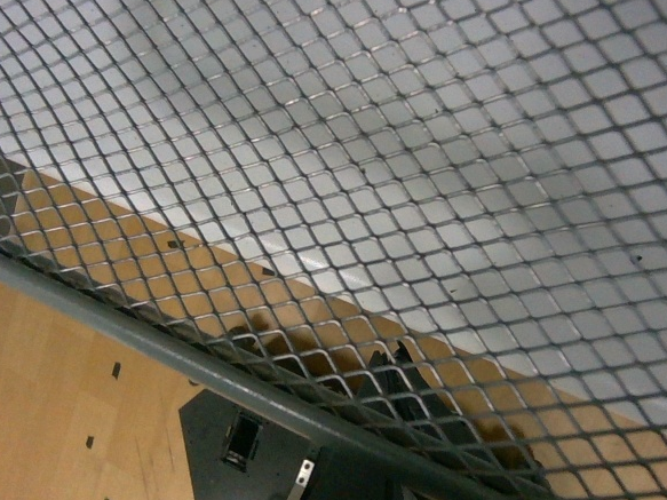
Along the camera's viewing axis, the spot at [516, 17] is 13.9 cm out.
A string stretched from the spot at [263, 262] to the spot at [516, 17] would measure 11.2 cm.
From the camera's viewpoint, the closer of the spot at [589, 499] and the spot at [554, 214] is the spot at [589, 499].
Of the spot at [553, 78] and the spot at [397, 442], the lower depth value goes to the spot at [397, 442].
From the look of it, the spot at [263, 262] is 16.0 cm from the camera.
The spot at [397, 442] lies at a distance from the spot at [589, 499] of about 4.2 cm.
The camera is separated from the spot at [643, 57] by 12.8 cm.
The direct distance between the spot at [553, 78] and the spot at [643, 57] works out to 2.3 cm.
